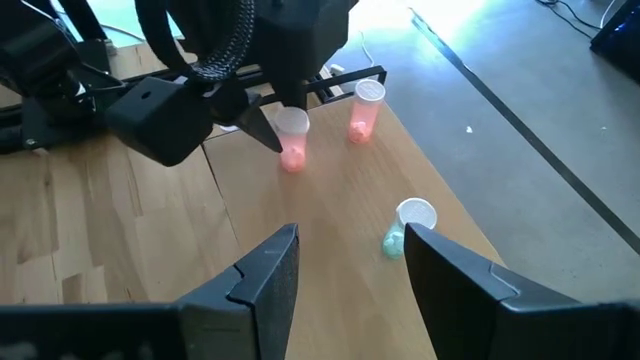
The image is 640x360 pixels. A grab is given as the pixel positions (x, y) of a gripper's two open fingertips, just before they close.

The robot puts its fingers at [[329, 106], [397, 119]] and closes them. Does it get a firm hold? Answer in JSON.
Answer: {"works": true}

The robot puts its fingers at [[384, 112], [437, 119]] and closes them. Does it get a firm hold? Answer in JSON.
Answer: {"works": false, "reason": "misses"}

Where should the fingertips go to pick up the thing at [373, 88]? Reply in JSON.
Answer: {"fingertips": [[339, 106], [387, 119]]}

